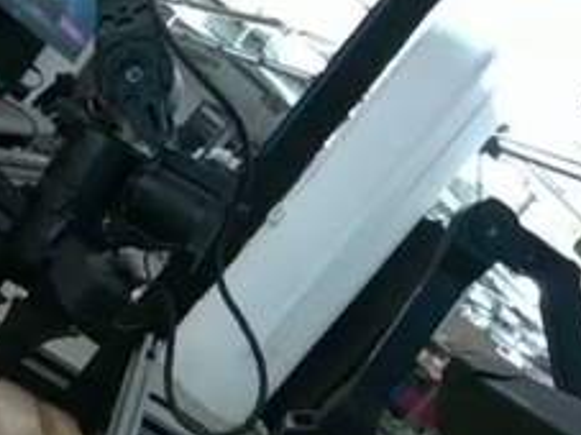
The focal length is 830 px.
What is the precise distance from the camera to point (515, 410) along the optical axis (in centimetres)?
9.4

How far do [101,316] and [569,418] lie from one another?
1.623ft

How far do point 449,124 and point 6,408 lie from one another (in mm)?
3998

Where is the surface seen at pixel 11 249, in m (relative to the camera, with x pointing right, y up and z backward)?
(-0.197, -0.022, -0.563)

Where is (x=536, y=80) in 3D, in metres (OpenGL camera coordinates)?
(1.399, 0.803, -5.327)

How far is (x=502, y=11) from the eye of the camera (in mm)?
4756

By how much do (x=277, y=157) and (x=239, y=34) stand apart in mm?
4217

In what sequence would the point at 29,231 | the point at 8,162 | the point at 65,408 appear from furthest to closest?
the point at 8,162, the point at 65,408, the point at 29,231

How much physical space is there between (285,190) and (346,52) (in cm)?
13.1

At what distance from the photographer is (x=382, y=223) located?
4487mm

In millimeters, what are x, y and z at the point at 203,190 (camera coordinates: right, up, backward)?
(-63, 19, -591)

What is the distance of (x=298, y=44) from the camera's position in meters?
4.768

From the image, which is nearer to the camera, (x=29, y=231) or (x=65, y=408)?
(x=29, y=231)

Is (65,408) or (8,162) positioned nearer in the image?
(65,408)

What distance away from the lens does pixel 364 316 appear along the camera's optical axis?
4.507m

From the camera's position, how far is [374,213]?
4461 millimetres

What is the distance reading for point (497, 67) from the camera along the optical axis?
4.505m

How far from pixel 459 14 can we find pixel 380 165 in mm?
931

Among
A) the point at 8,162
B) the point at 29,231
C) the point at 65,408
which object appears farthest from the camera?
the point at 8,162

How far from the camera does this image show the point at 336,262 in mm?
4473

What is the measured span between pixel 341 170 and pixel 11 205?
11.923 ft

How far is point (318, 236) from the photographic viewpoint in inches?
177.45
